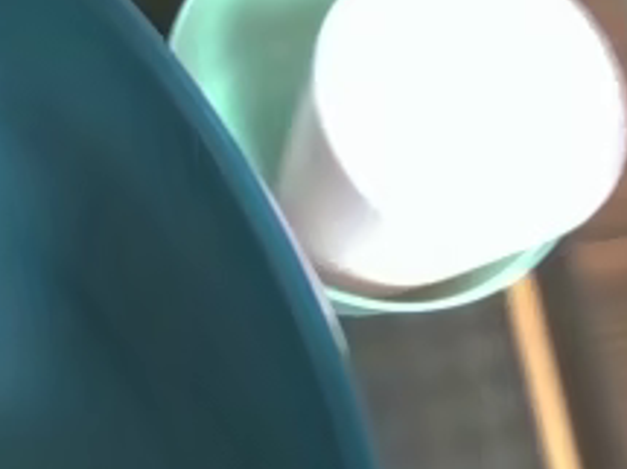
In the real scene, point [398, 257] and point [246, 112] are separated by 7 centimeters, point to point.
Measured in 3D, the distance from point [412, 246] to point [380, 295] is 3 centimeters.
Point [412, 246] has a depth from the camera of 22 centimeters.
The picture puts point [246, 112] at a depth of 28 centimeters.
